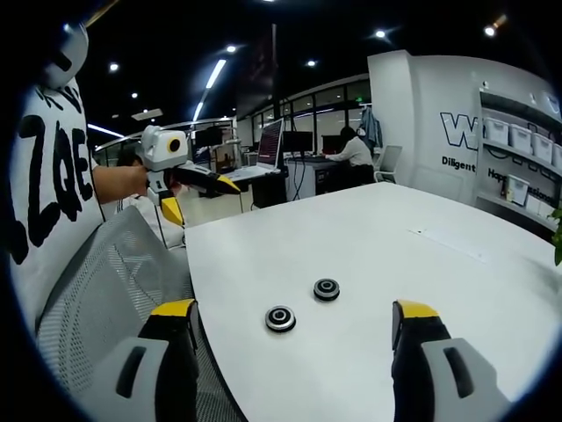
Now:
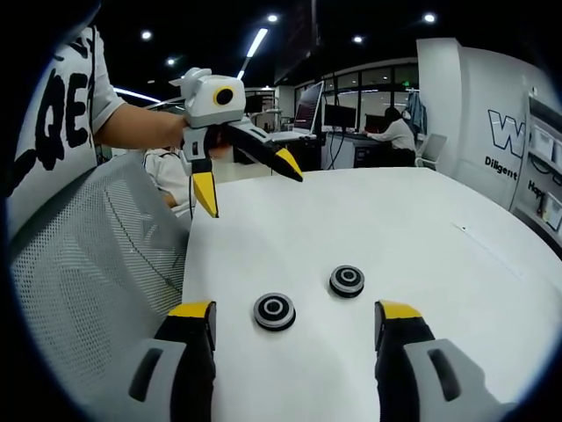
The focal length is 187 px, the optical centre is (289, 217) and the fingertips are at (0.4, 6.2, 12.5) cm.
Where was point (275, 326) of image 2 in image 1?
[282, 328]
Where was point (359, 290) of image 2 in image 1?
[336, 294]
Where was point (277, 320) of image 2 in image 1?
[283, 323]
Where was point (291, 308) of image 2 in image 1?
[292, 314]
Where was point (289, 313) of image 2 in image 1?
[291, 318]
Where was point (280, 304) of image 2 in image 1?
[284, 313]
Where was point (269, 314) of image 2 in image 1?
[276, 320]
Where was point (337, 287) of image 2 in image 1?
[320, 294]
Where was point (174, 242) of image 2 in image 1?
[177, 278]
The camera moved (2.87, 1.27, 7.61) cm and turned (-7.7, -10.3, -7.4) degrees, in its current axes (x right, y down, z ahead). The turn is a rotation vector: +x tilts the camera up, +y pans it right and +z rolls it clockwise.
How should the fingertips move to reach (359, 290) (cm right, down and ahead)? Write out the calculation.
Same point in image 1: (336, 294)
Lens distortion: too large to triangulate
Depth ≈ 19.4 cm
Right of the camera ≈ 8.1 cm
Down from the camera ≈ 8.5 cm
From the fingertips = (right, down, depth) − fingertips = (8.1, 8.5, 19.4) − (0.4, 6.2, 12.5) = (7.7, 2.3, 6.9) cm
If I closed now, would that point be between the fingertips? no
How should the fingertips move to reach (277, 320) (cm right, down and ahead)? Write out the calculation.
Same point in image 1: (283, 323)
Lens distortion: too large to triangulate
Depth ≈ 15.9 cm
Right of the camera ≈ -1.1 cm
Down from the camera ≈ 9.9 cm
From the fingertips = (right, down, depth) − fingertips = (-1.1, 9.9, 15.9) − (0.4, 6.2, 12.5) = (-1.5, 3.7, 3.4) cm
If I closed now, would that point be between the fingertips? no
